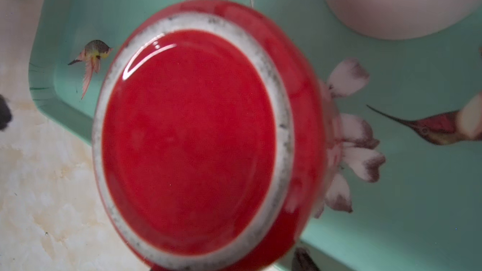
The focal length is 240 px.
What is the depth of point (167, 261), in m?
0.073
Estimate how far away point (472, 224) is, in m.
0.110
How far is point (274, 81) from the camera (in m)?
0.064
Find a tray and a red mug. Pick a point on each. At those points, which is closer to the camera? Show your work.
Tray: pixel (454, 256), depth ≈ 11.2 cm
Red mug: pixel (216, 124), depth ≈ 7.2 cm
Comparison: 7.2 < 11.2
Closer to the camera: red mug
